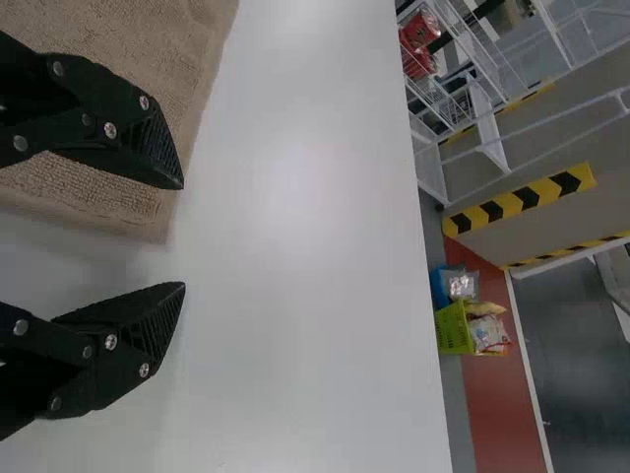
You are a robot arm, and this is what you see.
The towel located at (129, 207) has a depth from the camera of 21 cm.
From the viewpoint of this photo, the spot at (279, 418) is 23 cm away.
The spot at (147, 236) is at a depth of 21 cm.
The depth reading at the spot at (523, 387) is 239 cm.
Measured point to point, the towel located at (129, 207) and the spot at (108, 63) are 9 cm apart.
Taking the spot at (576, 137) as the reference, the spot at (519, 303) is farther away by 102 cm.
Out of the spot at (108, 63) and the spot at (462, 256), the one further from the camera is the spot at (462, 256).
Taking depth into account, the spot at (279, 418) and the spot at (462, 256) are 237 cm apart.
